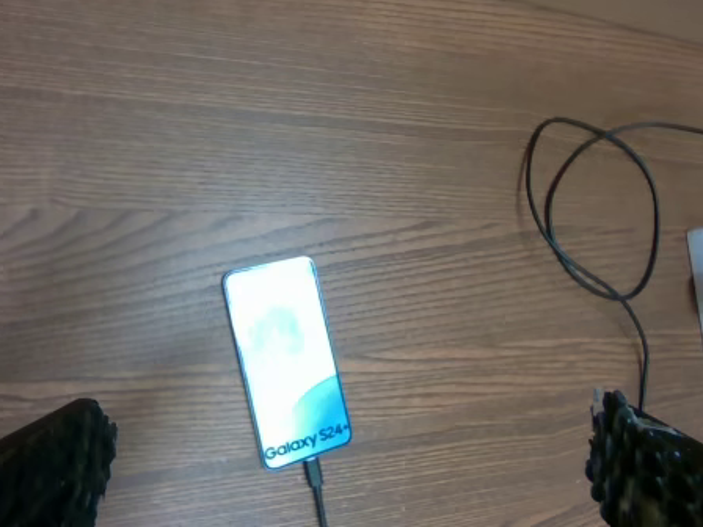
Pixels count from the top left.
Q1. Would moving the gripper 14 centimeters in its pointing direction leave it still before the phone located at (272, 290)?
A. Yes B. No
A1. A

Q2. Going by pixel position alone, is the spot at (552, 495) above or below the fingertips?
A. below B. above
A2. A

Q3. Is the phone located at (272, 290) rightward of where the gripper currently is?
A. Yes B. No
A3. B

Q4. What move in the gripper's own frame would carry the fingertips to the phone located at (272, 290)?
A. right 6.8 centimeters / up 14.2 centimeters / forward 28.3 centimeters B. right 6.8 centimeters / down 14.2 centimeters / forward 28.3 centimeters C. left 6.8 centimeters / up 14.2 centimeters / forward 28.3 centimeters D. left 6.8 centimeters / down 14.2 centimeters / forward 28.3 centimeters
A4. D

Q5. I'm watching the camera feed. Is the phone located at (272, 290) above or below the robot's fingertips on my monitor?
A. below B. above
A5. B

